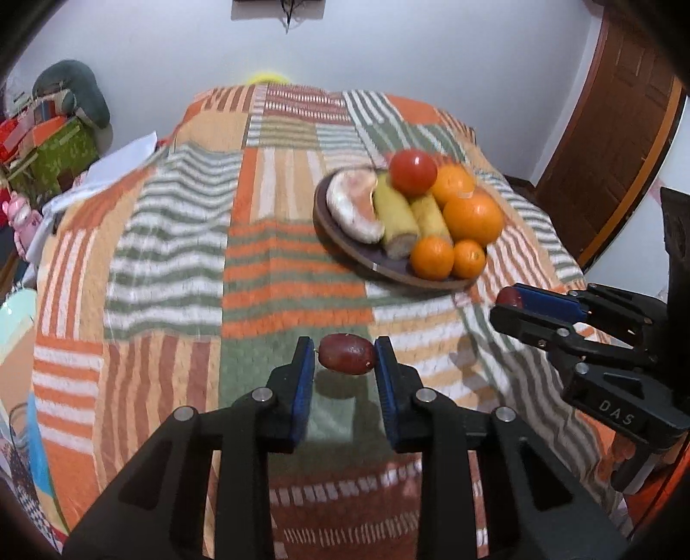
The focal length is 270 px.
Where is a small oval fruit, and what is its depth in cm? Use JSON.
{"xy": [343, 353], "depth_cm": 11.2}
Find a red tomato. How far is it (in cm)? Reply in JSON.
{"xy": [413, 169], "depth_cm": 23.4}
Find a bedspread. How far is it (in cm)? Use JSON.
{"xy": [183, 282], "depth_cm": 18.5}
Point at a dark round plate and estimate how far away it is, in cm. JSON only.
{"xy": [370, 255], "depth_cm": 22.6}
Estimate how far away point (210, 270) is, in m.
0.20
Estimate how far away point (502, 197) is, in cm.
37.9
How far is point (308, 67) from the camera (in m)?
0.94
